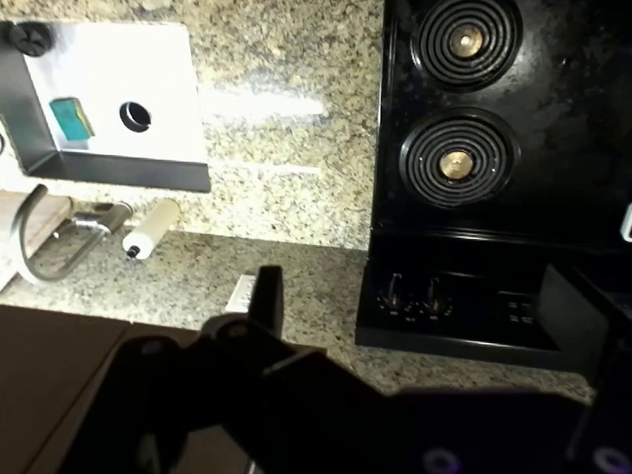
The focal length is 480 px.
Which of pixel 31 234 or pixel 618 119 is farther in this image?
pixel 31 234

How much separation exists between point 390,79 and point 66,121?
88.0 cm

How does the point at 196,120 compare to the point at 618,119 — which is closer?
the point at 618,119

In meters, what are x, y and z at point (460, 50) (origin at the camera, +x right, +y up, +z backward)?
(0.252, 0.326, -0.839)

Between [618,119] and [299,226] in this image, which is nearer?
[618,119]

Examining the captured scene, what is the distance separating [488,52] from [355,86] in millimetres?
256

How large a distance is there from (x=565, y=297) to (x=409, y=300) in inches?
31.00

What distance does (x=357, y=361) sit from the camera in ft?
3.02

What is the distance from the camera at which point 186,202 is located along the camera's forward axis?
1.20 meters

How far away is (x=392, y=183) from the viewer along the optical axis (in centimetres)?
101.9

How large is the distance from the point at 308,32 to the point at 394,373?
66.3 centimetres

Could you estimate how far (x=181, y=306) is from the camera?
1043 millimetres

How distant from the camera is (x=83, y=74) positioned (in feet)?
3.95

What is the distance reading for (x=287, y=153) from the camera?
3.525 ft

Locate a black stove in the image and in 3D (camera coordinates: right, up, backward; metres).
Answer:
(565, 131), at (0.469, 0.198, -0.899)

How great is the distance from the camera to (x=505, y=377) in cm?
87.6

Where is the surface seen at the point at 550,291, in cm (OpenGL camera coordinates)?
(7.6, -1.8, -15.6)

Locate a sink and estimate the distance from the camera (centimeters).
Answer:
(118, 167), 127.5 centimeters

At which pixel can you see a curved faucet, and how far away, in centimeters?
[17,237], 92.1 centimeters

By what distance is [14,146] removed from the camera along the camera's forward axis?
1.21 meters
